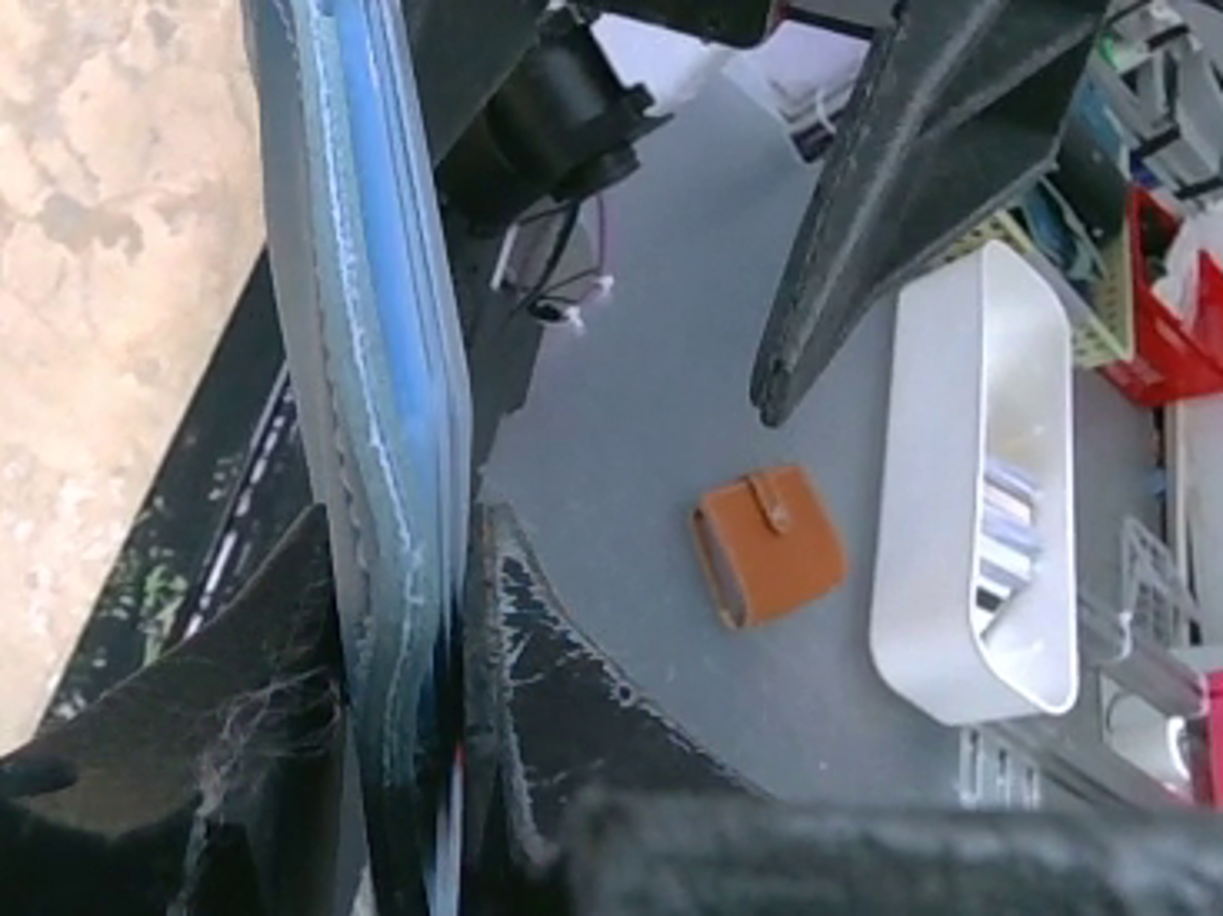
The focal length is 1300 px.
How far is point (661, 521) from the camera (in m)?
0.724
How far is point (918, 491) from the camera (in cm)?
83.2
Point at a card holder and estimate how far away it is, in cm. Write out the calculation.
Location: (764, 531)
Endpoints: (738, 482), (794, 607)
Span in pixels = sqrt((794 - 738)^2 + (607 - 482)^2) = 137 px
Actual span ≈ 7.8 cm
Distance from the camera = focal length * actual span / span in pixels = 1300 * 7.8 / 137 = 74.0 cm
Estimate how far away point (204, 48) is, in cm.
65.8
